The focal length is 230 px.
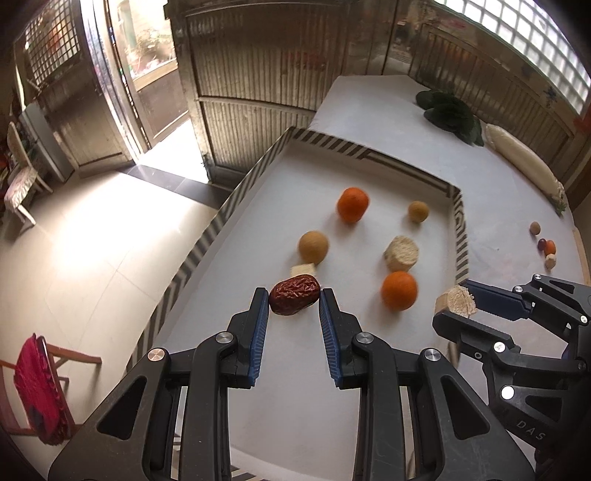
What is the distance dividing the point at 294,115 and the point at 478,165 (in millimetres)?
662

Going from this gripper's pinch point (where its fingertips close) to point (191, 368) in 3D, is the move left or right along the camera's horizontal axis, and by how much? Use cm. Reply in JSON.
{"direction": "left", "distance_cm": 3.6}

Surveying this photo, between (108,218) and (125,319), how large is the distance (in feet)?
2.45

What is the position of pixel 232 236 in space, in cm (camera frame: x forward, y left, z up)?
(20.8, 5.6, 0.4)

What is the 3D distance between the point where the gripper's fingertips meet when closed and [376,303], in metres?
0.09

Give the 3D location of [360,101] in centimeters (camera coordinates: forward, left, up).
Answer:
(38.0, -13.6, 28.1)

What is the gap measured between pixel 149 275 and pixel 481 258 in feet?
4.17

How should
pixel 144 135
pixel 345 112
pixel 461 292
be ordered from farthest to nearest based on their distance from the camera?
pixel 144 135 → pixel 345 112 → pixel 461 292

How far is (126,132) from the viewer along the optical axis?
121.1cm

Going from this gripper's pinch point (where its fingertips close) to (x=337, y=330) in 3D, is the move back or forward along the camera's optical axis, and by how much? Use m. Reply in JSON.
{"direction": "back", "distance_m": 0.046}

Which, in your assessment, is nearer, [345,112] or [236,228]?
[236,228]

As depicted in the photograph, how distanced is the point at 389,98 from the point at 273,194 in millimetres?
395

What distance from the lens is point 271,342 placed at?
0.536ft

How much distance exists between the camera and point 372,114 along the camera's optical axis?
351 millimetres

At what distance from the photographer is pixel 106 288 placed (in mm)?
940

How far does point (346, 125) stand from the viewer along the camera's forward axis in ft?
1.06

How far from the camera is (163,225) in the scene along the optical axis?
1.16 metres

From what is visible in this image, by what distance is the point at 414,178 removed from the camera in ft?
0.77

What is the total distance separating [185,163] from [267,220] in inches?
59.22

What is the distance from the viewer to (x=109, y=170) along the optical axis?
1422 mm

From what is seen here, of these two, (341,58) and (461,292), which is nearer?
(461,292)

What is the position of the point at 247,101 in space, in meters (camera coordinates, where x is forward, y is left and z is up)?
(0.777, 0.180, 0.561)

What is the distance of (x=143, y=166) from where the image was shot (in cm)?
142.3

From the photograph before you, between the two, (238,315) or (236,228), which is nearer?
(238,315)

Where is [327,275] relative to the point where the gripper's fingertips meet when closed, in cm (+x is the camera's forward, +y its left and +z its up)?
(6.3, -3.0, 0.5)

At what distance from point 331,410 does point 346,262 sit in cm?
12.8

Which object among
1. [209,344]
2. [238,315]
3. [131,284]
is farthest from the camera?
[131,284]
